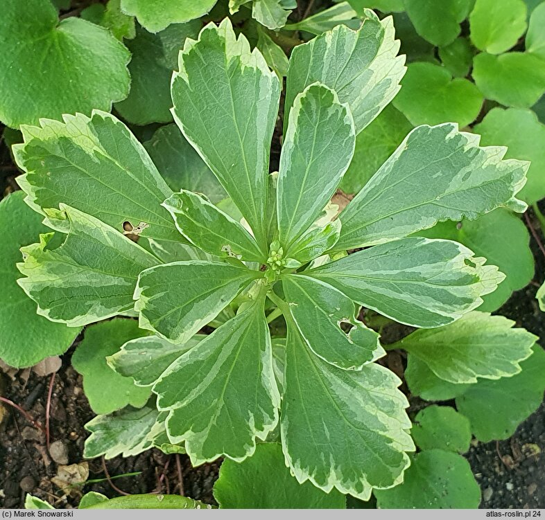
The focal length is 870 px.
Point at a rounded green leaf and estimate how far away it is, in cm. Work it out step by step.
Location: (269, 485)
Edges: (219, 476), (345, 498)
Size in pixels = sqrt((345 - 219)^2 + (498 - 476)^2) = 128 px
True size: about 4.2 cm
Depth = focal length * true size / size in pixels = 870 * 4.2 / 128 = 28.5 cm
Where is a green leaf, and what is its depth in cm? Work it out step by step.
Location: (230, 114)
Edges: (209, 25), (265, 251)
Size in pixels = sqrt((265 - 209)^2 + (251 - 25)^2) = 233 px
True size: about 6.5 cm
Depth = focal length * true size / size in pixels = 870 * 6.5 / 233 = 24.3 cm
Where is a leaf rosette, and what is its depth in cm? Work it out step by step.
Location: (268, 252)
Edges: (19, 148), (452, 321)
Size in pixels = sqrt((452 - 19)^2 + (321 - 148)^2) = 466 px
True size: about 12.9 cm
Depth = focal length * true size / size in pixels = 870 * 12.9 / 466 = 24.1 cm
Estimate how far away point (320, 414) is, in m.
0.247
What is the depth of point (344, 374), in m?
0.250
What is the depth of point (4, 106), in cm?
26.9
